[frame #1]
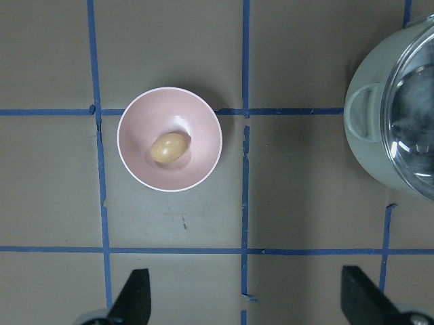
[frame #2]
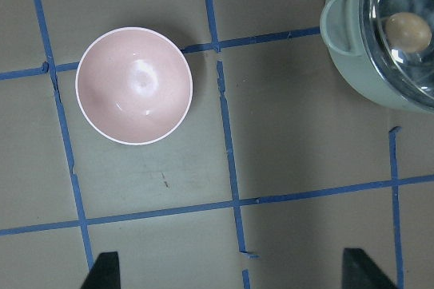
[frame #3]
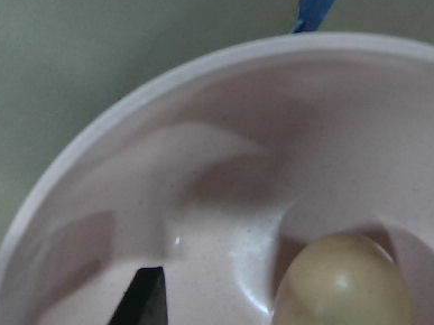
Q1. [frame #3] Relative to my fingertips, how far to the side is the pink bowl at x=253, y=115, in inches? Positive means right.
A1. -0.8

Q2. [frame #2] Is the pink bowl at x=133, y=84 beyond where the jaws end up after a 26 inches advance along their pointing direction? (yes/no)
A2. No.

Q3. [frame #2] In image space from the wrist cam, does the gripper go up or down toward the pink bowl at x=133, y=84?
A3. up

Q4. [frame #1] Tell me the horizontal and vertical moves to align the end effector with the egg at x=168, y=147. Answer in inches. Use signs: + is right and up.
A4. -3.5, +1.9

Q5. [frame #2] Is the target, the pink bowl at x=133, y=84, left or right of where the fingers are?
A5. left

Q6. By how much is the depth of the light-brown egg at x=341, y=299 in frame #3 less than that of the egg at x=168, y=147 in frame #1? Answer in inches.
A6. 12.9

